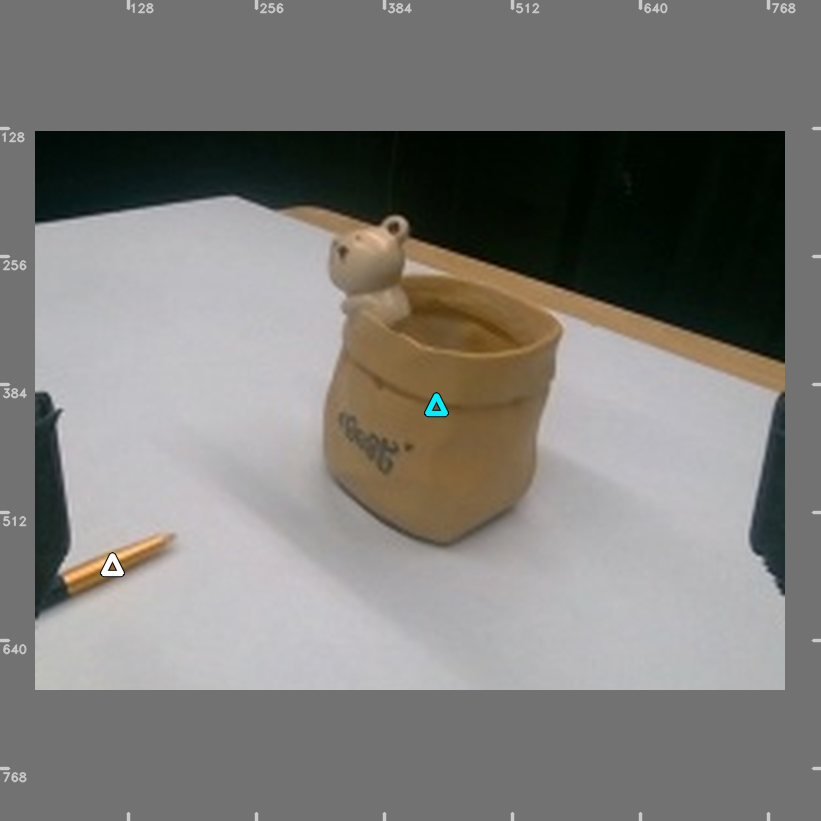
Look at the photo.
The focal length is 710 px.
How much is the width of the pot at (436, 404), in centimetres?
7.6 centimeters.
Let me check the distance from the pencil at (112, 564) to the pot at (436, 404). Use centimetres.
11.8 centimeters.
